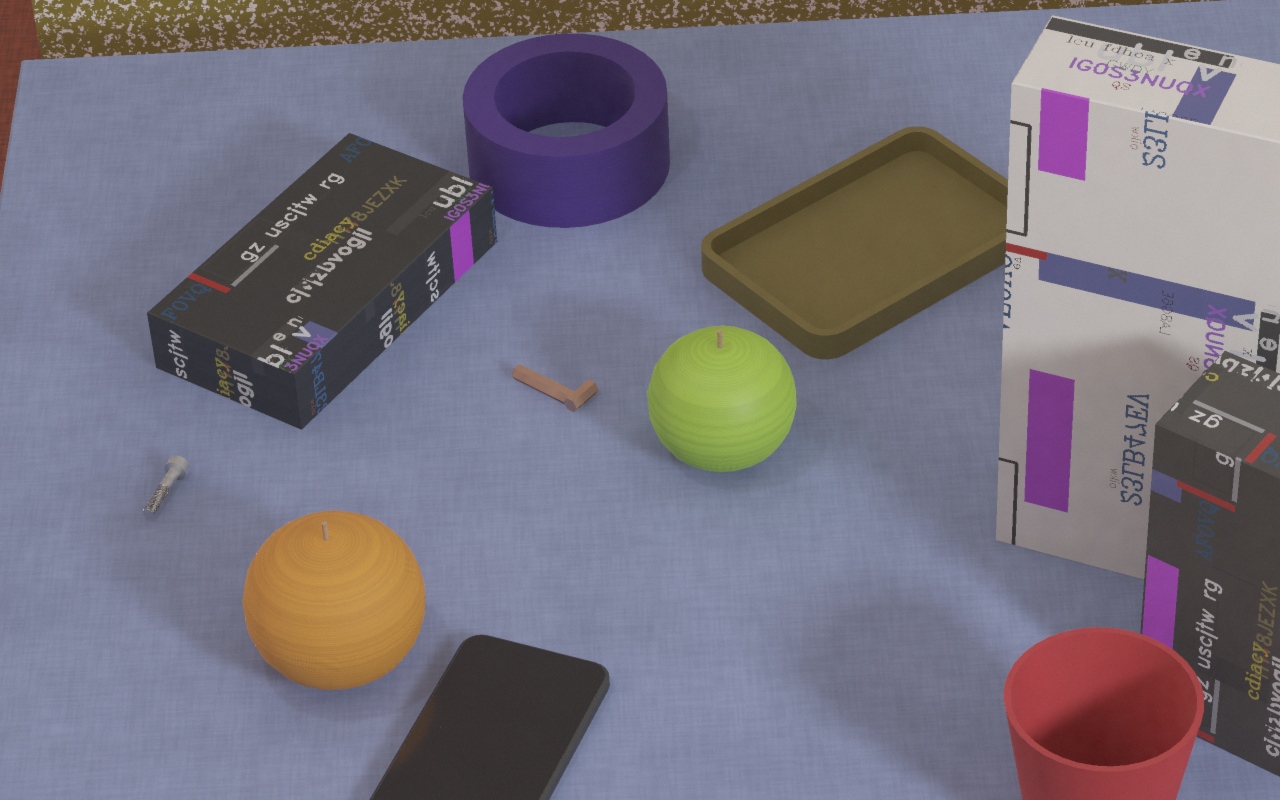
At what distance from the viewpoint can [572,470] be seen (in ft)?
5.986

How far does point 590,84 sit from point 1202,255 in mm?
501

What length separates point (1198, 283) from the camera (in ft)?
5.322

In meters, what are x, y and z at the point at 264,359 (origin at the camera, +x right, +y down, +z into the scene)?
(-0.187, -0.020, 1.838)

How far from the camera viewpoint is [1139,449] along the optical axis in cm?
169.9

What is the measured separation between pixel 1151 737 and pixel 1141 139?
264mm

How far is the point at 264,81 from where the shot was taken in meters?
2.076

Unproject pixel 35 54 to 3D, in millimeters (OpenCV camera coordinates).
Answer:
(-584, -334, 3570)

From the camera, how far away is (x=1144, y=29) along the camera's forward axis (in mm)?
2081

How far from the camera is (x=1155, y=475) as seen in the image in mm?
1592

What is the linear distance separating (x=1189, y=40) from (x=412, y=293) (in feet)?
1.577

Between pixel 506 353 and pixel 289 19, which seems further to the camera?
pixel 289 19

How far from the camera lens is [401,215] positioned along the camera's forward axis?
1.919 meters

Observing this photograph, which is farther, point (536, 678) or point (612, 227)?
point (612, 227)

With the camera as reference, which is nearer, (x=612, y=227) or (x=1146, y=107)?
(x=1146, y=107)

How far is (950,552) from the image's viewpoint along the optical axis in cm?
177.1

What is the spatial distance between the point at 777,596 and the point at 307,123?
457mm
